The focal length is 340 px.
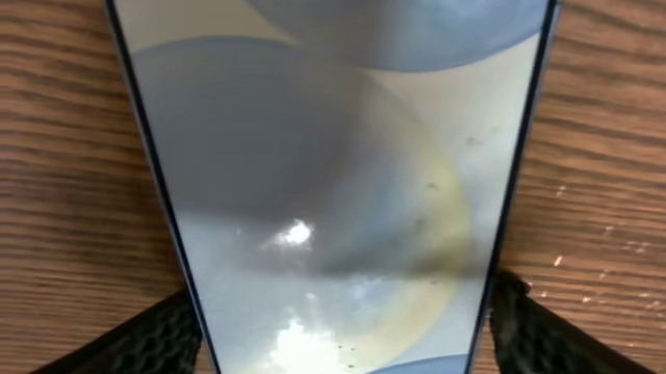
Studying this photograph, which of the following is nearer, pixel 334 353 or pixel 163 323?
pixel 163 323

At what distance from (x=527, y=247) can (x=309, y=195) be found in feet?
0.20

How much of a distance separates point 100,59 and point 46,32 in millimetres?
10

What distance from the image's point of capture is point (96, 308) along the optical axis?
96mm

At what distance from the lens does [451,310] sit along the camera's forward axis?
9.1cm

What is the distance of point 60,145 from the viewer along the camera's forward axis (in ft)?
0.24

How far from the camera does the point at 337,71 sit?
6.3cm

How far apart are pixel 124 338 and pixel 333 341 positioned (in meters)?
0.05

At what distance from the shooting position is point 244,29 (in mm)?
60

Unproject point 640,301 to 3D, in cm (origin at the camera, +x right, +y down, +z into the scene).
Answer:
(9.2, 3.4, 10.1)

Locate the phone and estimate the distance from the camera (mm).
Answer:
(333,156), 71 mm

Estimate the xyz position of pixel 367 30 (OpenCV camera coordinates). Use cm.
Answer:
(0.6, -2.8, 6.0)

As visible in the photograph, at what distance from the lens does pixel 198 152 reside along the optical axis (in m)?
0.07

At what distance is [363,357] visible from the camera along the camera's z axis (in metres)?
0.10

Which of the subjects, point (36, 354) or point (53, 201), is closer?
point (53, 201)

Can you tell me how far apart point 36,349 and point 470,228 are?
132mm

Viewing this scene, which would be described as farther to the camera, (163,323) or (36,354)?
(36,354)

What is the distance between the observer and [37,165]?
3.00 inches
